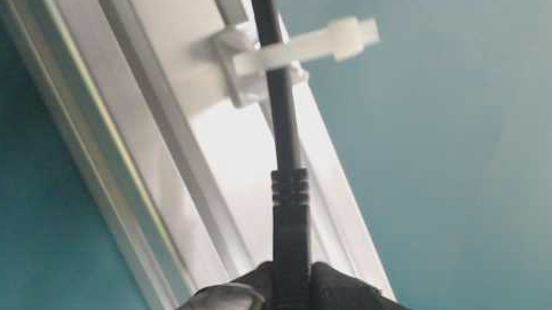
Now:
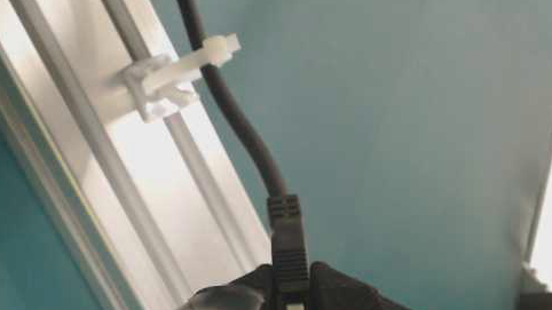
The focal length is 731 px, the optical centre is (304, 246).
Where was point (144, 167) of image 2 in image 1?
[232, 166]
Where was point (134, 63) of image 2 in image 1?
[227, 28]
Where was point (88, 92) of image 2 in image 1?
[167, 65]
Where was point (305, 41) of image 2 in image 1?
[424, 5]
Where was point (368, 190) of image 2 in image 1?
[485, 192]
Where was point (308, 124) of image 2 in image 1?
[422, 108]
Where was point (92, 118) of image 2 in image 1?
[169, 100]
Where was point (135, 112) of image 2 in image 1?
[226, 98]
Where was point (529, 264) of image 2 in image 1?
out of view
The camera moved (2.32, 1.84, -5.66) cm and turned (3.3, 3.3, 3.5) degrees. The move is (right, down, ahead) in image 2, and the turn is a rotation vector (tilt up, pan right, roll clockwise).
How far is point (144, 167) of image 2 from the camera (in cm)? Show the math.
Same point in image 1: (232, 166)
Lens distortion: small
With the camera's turn undone = (232, 166) rotated by (-3.3, -3.3, -3.5) degrees = (186, 214)
Shift in y = 214 - 167 = 47 px
Pixels from centre = 214 - 246 = -32 px
Depth = (focal length * move down - pixels from centre * move ahead) / shift = (731 * 1.84 - (-32) * (-5.66)) / 47 = (1345.04 - 181.12) / 47 = 1163.92 / 47 = 24.8 cm
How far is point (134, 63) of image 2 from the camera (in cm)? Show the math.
Same point in image 1: (227, 28)
Lens distortion: small
With the camera's turn undone = (227, 28) rotated by (-3.3, -3.3, -3.5) degrees = (174, 78)
Shift in x = 174 - 134 = 40 px
Pixels from centre = 174 - 304 = -130 px
Depth = (focal length * move right - pixels from centre * move ahead) / shift = (731 * 2.32 - (-130) * (-5.66)) / 40 = (1695.92 - 735.8) / 40 = 960.12 / 40 = 24.0 cm
